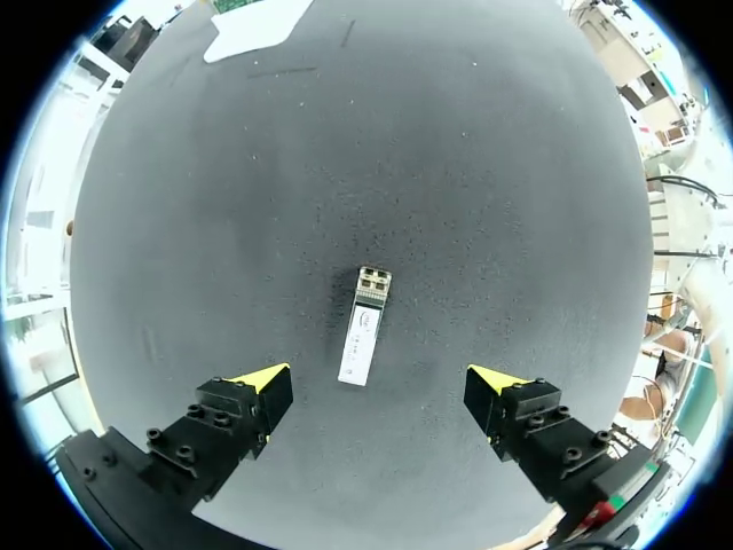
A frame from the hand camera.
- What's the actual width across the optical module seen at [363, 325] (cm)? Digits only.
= 1.4
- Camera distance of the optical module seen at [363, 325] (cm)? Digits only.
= 10.6
